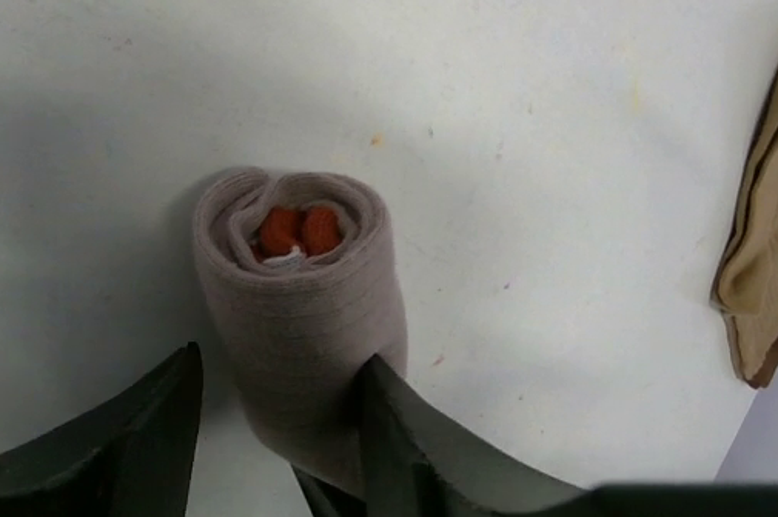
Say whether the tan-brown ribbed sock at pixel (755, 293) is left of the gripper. No.
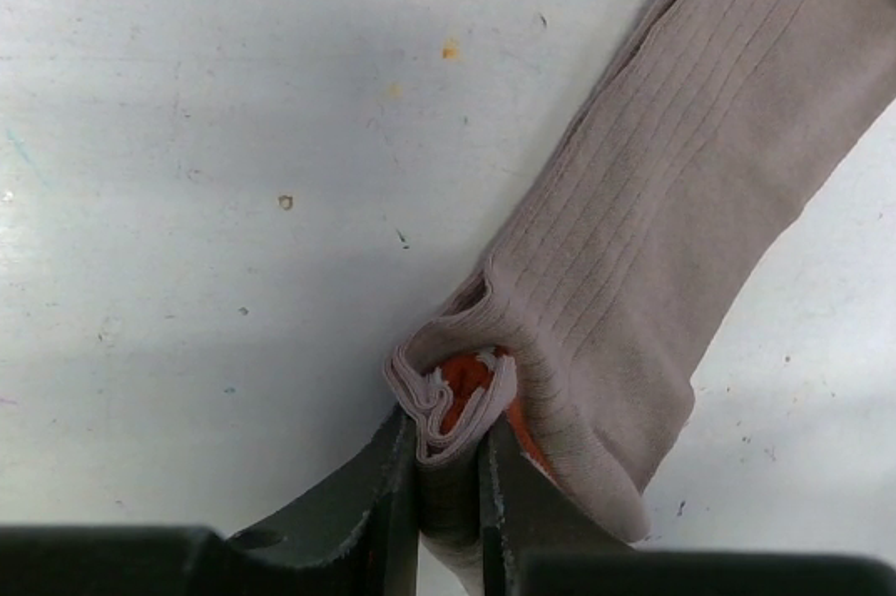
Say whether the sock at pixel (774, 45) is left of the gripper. No.
